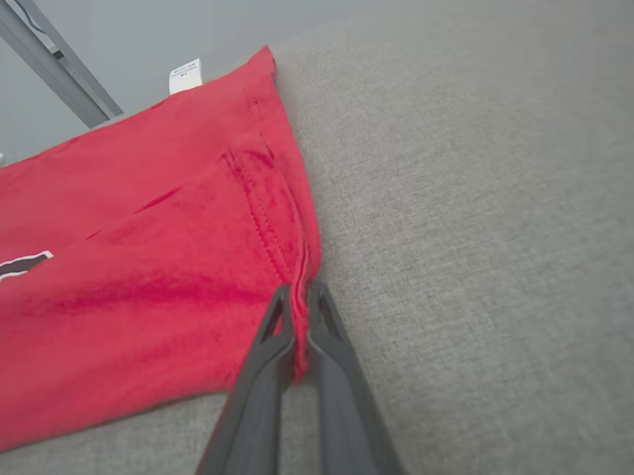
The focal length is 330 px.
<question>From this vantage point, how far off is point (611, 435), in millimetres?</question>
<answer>71 mm, roughly.</answer>
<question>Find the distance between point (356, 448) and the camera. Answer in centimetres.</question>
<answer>About 5.3 cm from the camera.</answer>
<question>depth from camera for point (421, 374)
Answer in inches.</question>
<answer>Roughly 3.5 in.</answer>
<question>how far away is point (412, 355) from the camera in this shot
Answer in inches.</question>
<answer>About 3.6 in from the camera.</answer>
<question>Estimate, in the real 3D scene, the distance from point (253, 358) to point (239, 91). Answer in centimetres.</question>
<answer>Roughly 17.3 cm.</answer>
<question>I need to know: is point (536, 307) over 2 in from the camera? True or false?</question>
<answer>true</answer>
